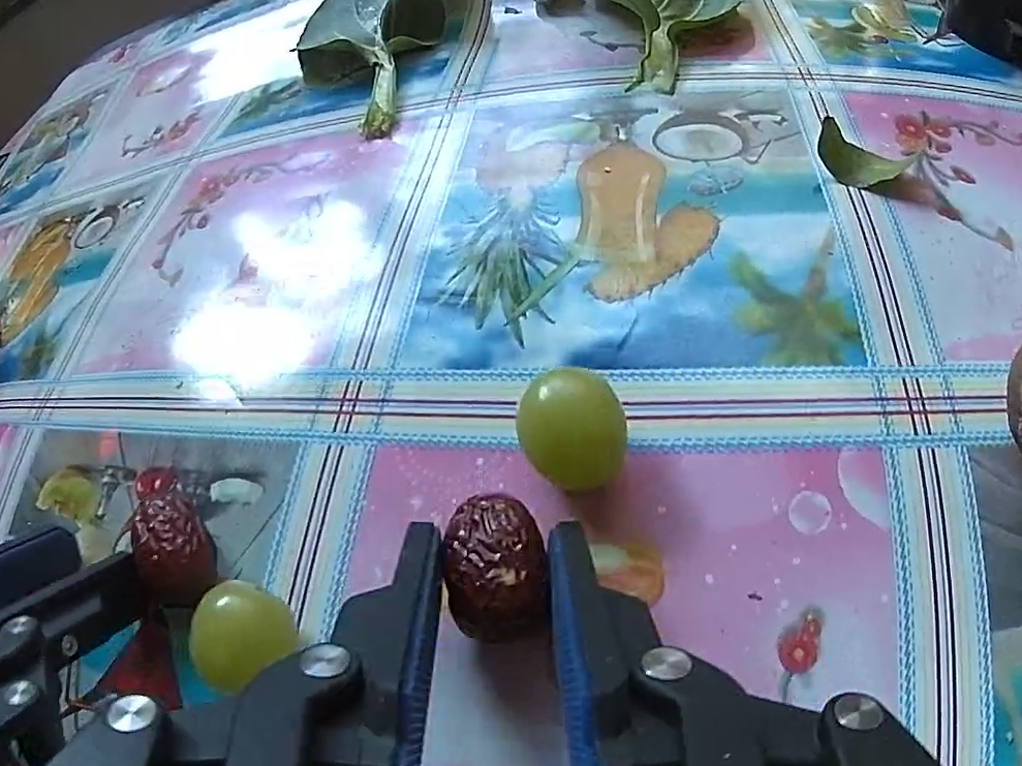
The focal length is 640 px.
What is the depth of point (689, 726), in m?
0.066
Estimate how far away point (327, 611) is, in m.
0.137
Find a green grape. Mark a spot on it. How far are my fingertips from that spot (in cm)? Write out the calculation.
Where the fingertips would meet: pixel (495, 560), depth ≈ 12.9 cm
Green grape: pixel (575, 433), depth ≈ 12.7 cm
Forward = object depth − fingertip depth = 12.7 − 12.9 = -0.2 cm
Right of the fingertips ≈ 1.6 cm
Down from the fingertips ≈ -2.7 cm
Distance = √(forward² + right² + down²) = √((-0.2)² + 1.6² + (-2.7)²) = 3.1 cm
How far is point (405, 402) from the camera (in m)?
0.165
